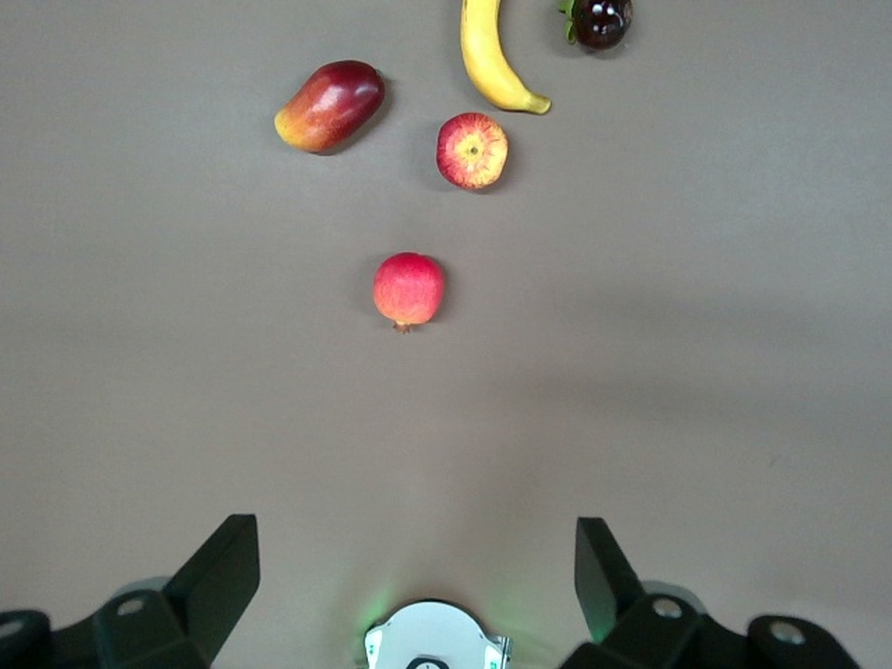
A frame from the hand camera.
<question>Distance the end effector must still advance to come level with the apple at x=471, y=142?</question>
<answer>38 cm</answer>
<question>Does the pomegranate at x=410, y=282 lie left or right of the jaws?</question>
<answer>left</answer>
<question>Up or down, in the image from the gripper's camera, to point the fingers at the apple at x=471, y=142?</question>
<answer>up</answer>
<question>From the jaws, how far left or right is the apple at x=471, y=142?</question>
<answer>3 cm right</answer>
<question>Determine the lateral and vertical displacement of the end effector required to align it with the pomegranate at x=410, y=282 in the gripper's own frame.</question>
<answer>3 cm left, 9 cm up</answer>
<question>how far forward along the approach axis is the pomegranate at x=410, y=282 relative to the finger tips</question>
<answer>41 cm</answer>
